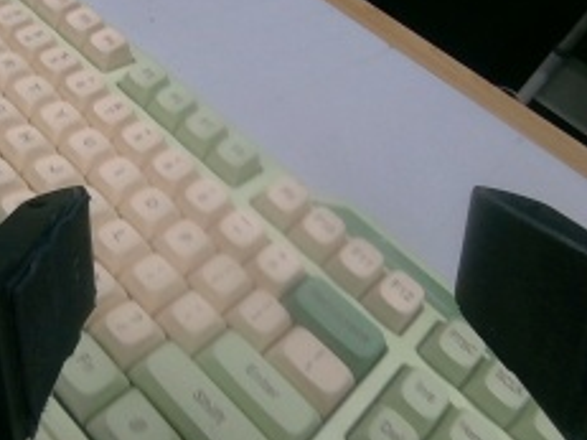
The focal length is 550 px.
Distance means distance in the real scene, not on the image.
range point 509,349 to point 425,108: 323 mm
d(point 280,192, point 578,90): 1551 mm
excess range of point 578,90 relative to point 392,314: 1333 mm
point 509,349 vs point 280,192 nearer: point 509,349
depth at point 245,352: 175 mm
